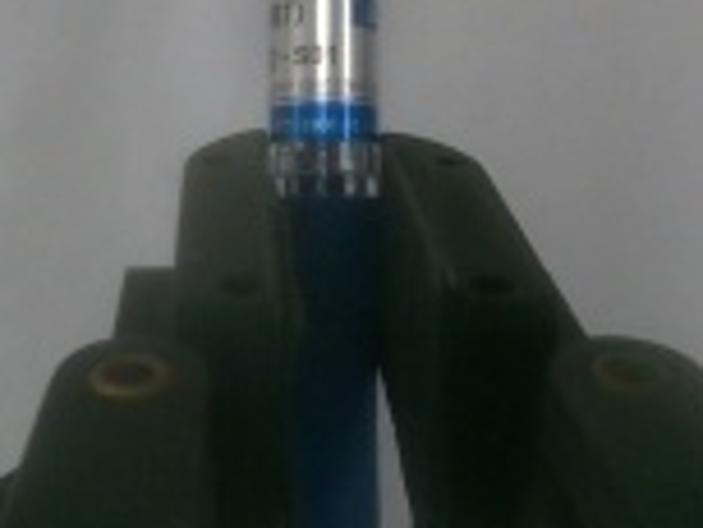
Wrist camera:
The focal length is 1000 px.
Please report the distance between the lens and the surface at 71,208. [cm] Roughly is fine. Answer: Approx. 14 cm.
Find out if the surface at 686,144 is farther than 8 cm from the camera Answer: Yes.
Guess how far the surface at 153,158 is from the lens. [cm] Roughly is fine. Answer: Approx. 14 cm.
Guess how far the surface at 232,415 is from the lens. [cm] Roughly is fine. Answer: Approx. 7 cm.
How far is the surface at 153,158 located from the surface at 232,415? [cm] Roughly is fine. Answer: Approx. 7 cm.
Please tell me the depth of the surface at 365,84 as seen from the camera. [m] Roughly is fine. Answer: Approx. 0.09 m.
